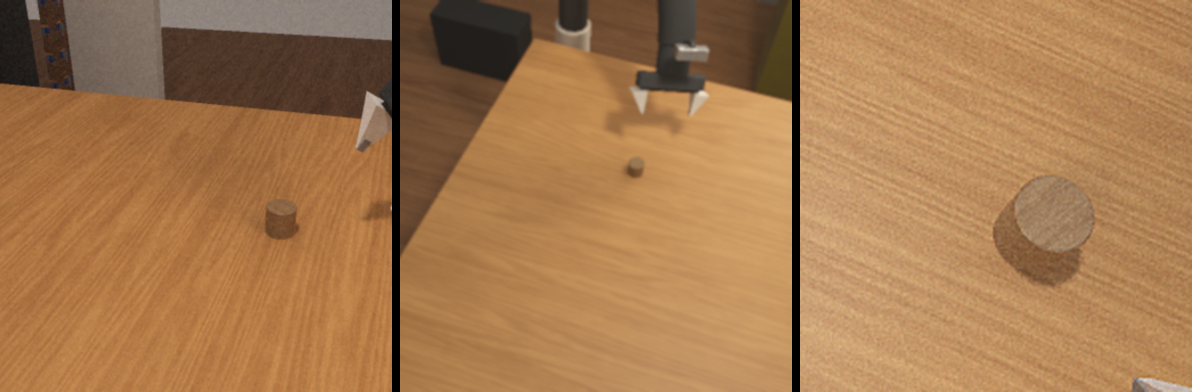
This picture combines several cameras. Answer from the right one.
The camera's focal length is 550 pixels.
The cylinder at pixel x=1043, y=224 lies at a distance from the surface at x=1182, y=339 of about 92 millimetres.
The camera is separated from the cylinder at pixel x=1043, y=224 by 233 millimetres.
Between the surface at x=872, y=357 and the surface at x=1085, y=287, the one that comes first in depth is the surface at x=872, y=357.
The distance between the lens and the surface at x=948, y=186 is 264 millimetres.
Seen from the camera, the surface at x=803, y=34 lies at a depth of 272 millimetres.
